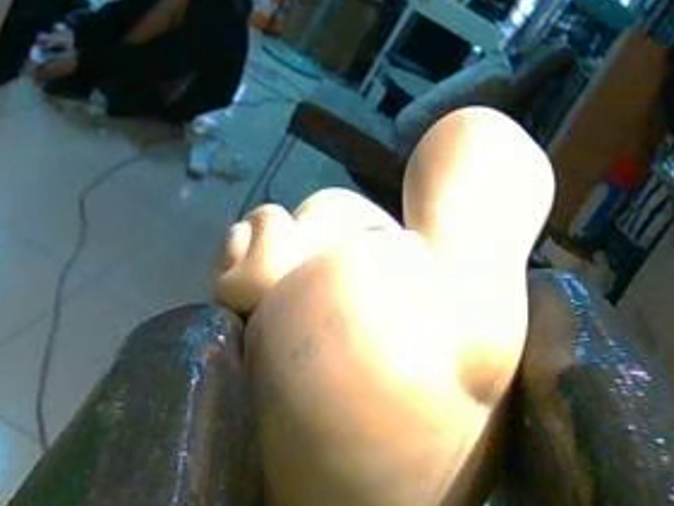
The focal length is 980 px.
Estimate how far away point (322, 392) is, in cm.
8.1
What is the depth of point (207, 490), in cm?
6.7
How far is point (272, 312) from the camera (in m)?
0.088
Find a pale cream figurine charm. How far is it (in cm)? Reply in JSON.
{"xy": [384, 336], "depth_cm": 8.1}
